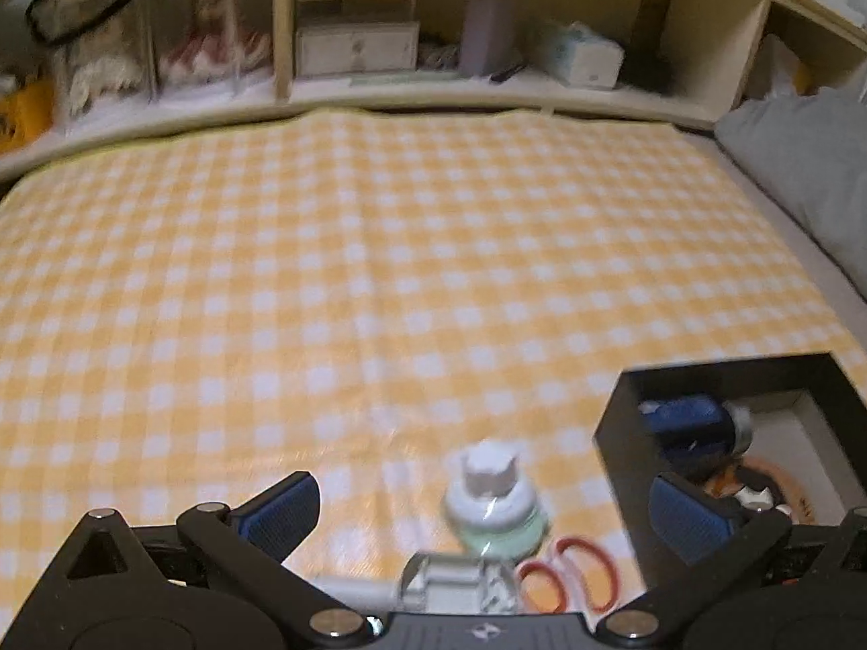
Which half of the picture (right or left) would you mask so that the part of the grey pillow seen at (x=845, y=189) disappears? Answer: right
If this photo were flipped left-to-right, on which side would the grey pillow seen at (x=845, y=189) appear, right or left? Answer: left
